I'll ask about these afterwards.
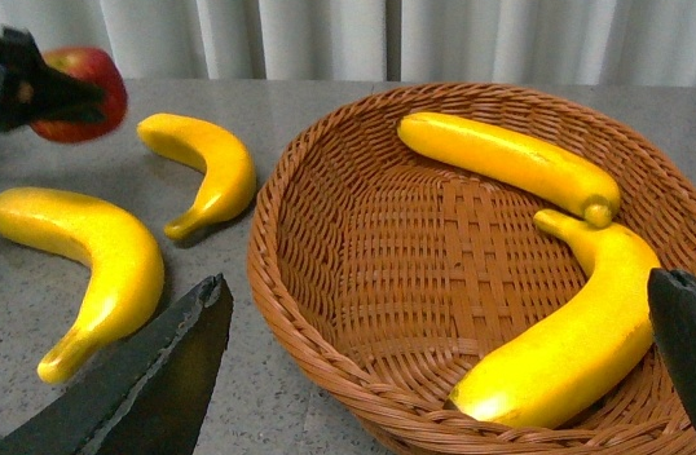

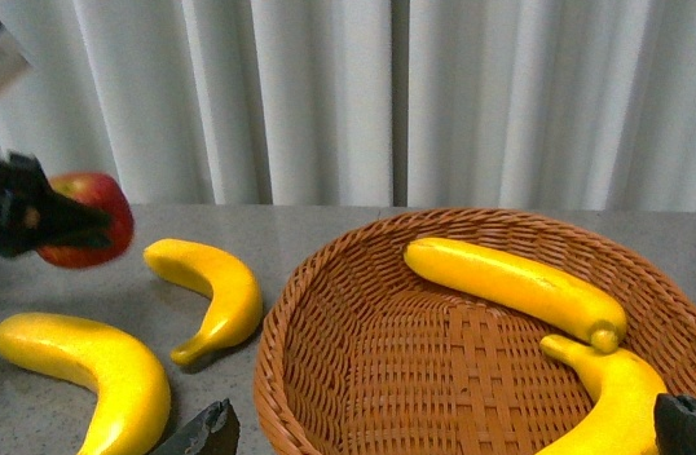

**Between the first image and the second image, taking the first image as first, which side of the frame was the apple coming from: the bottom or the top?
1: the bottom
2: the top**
2: the top

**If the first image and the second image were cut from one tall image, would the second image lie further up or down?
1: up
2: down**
1: up

